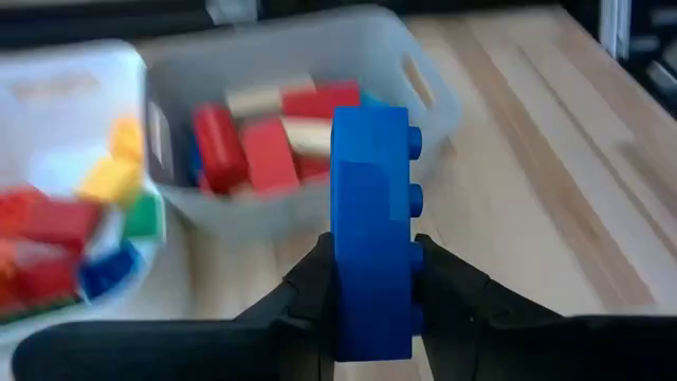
**Question:** Which half of the photo would you search to find the red block at (224,162), right or left?
**Answer:** Left.

**Question:** To put a marker next to the blue block at (377,200) on the side nearest the red block at (224,162), should it go on the left or right of the blue block at (377,200) in the photo?
**Answer:** Left.

